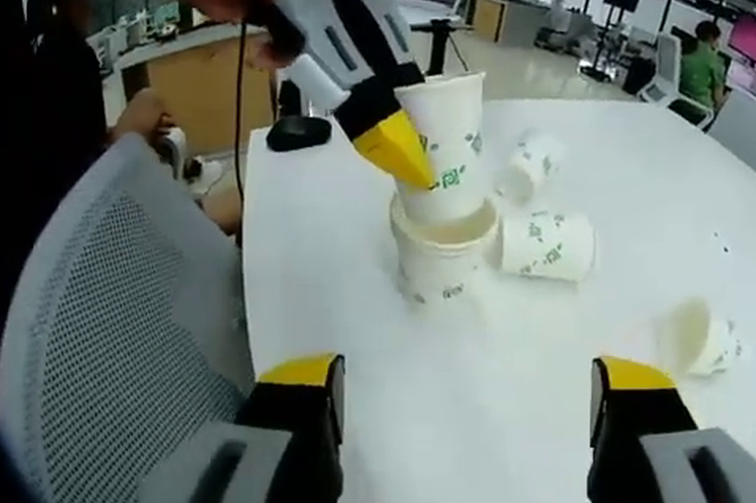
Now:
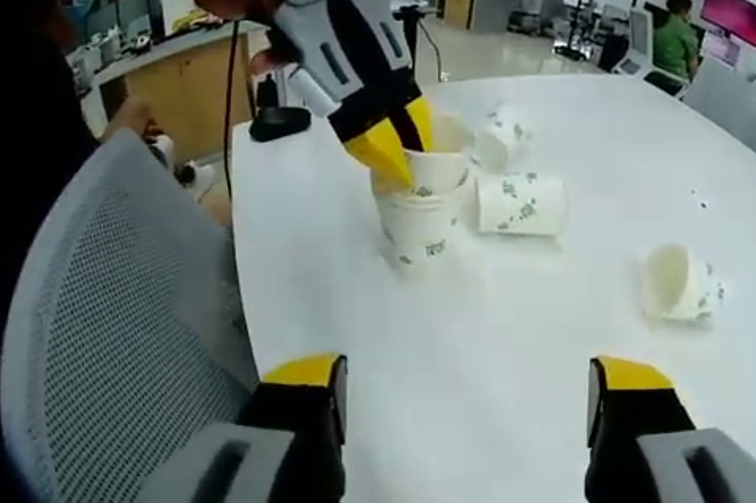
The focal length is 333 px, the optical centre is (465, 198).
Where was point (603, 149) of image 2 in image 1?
[630, 185]
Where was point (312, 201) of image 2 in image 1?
[327, 223]
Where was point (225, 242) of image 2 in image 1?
[234, 257]
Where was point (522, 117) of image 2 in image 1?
[551, 150]
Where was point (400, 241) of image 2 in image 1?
[419, 282]
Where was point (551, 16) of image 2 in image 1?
[578, 35]
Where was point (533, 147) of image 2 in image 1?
[559, 181]
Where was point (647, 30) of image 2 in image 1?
[675, 56]
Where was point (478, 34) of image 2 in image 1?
[505, 48]
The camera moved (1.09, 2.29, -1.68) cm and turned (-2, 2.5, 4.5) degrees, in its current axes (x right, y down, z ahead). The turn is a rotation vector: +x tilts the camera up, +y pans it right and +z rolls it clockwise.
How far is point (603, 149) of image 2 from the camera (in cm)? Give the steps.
In image 1: (630, 185)
Lens distortion: too large to triangulate
Estimated depth ~ 51.7 cm
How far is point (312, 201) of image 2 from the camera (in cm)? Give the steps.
In image 1: (327, 223)
Lens distortion: too large to triangulate
Estimated depth ~ 33.8 cm
